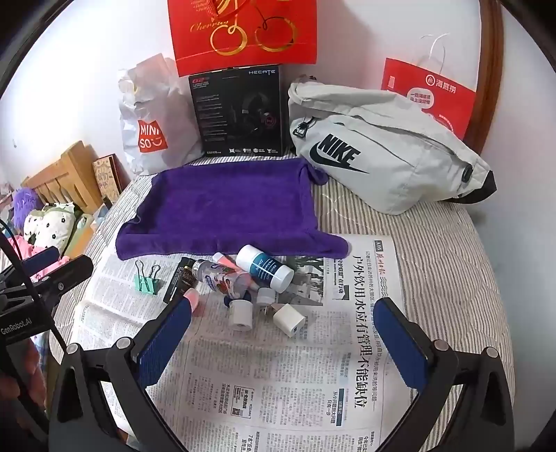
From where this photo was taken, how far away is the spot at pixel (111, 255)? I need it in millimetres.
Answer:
about 325 millimetres
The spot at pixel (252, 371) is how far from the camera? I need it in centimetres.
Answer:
about 20.7 centimetres
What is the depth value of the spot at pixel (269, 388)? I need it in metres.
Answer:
about 0.195 metres
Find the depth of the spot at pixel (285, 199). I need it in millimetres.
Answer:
about 396 millimetres
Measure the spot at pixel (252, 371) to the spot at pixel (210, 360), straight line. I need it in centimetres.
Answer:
about 5.2 centimetres
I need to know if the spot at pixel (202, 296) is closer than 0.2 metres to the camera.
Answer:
no
